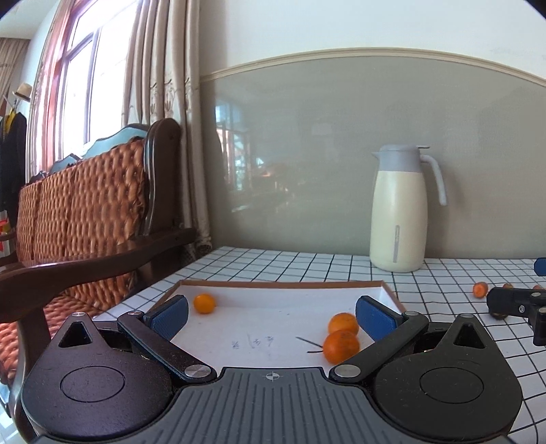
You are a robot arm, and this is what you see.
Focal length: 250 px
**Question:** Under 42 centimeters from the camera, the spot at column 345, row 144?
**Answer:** no

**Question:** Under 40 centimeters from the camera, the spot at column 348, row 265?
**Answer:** no

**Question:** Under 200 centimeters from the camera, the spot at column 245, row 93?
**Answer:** yes

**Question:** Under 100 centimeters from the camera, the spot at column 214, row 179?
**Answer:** yes

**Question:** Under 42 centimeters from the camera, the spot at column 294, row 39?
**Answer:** no

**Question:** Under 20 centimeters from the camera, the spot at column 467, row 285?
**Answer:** no

